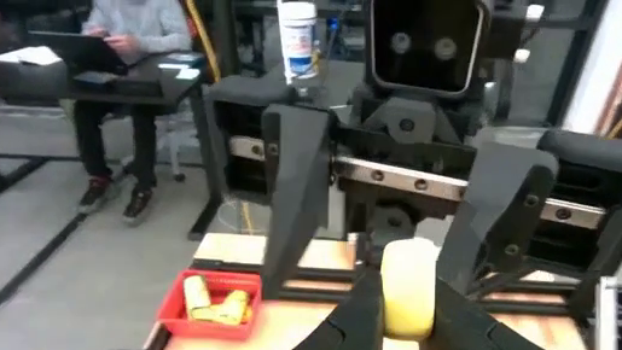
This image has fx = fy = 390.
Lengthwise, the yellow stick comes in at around 0.9 inches.
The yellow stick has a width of 0.5 inches.
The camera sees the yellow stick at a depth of 3.5 inches.
